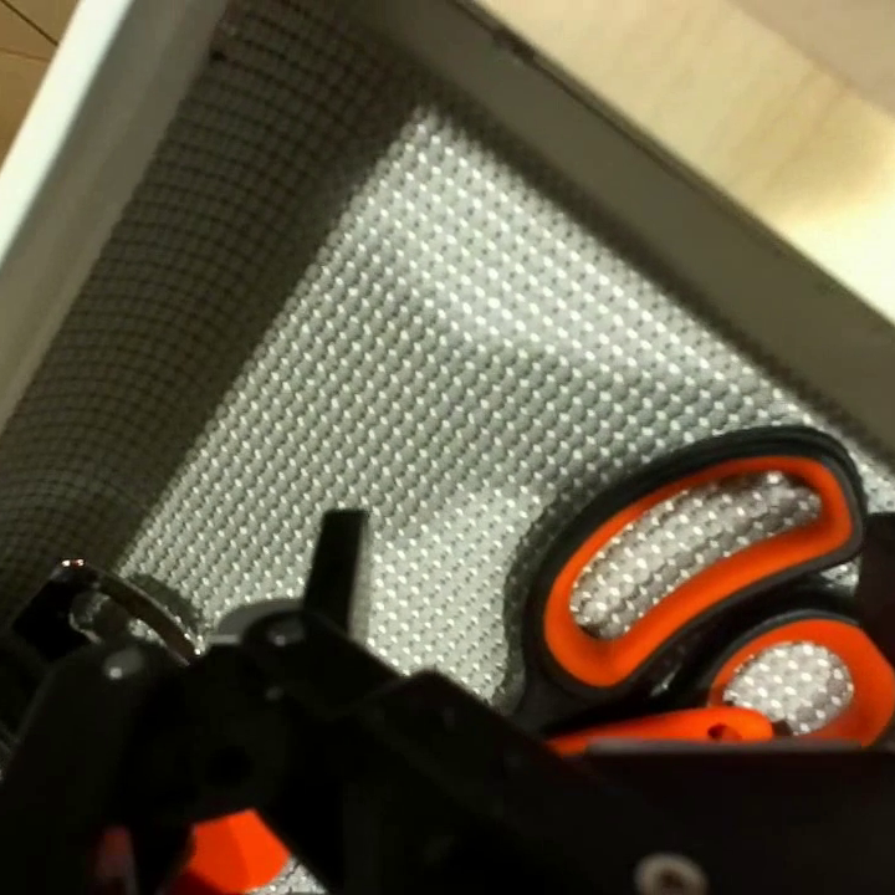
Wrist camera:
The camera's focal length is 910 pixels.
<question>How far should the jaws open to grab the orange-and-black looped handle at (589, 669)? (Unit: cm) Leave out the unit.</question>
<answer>4.0</answer>
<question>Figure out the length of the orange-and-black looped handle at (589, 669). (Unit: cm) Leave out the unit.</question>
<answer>9.0</answer>
